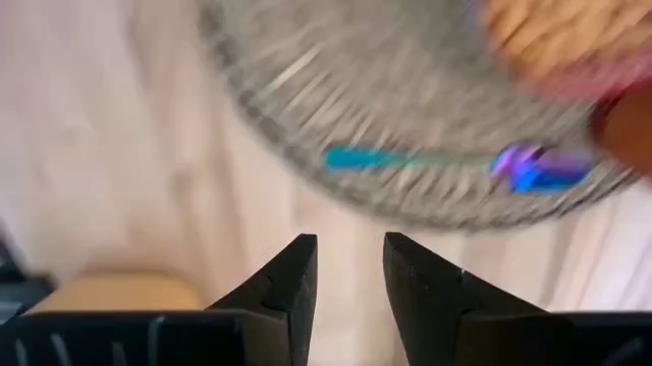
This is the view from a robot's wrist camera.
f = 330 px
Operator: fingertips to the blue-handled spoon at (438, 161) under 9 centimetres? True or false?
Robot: False.
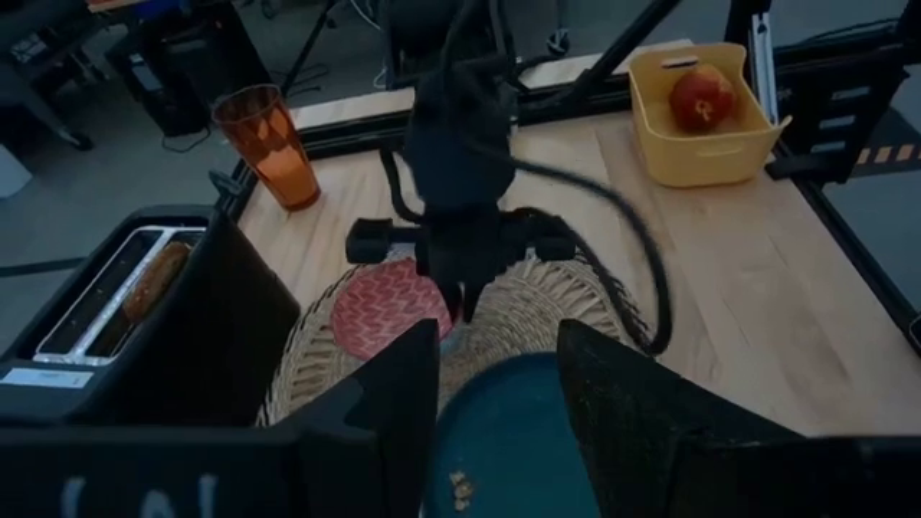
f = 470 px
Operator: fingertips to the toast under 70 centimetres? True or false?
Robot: True.
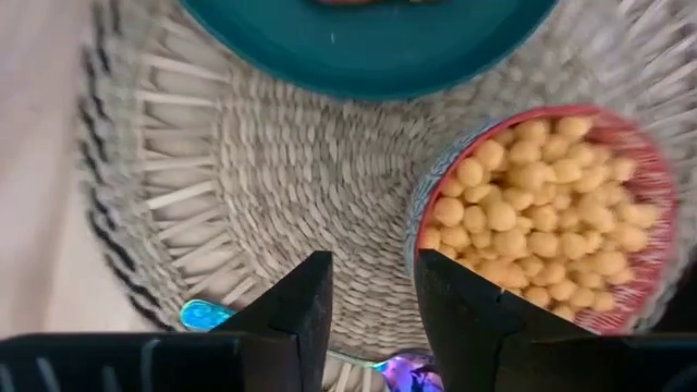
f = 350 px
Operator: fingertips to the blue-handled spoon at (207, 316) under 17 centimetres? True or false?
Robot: True.
